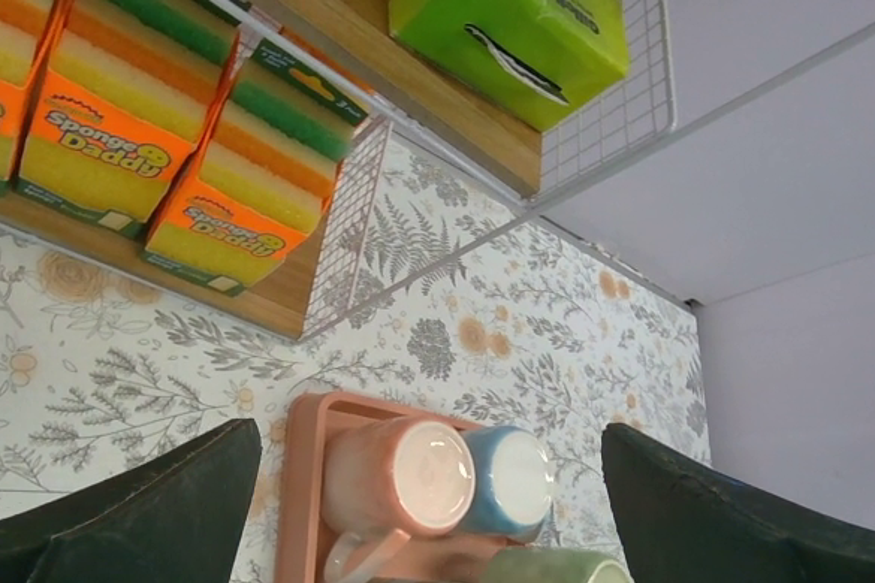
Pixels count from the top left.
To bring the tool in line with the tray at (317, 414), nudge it left.
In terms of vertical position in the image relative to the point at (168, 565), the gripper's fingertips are further up.
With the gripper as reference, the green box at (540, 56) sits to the right.
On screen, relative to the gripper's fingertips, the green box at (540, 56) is higher.
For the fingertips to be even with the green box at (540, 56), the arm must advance 0.180 m.
